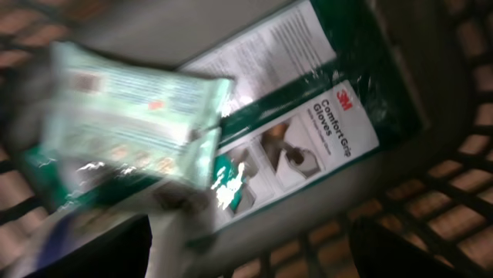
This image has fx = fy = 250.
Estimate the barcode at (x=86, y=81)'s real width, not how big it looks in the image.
1.5 cm
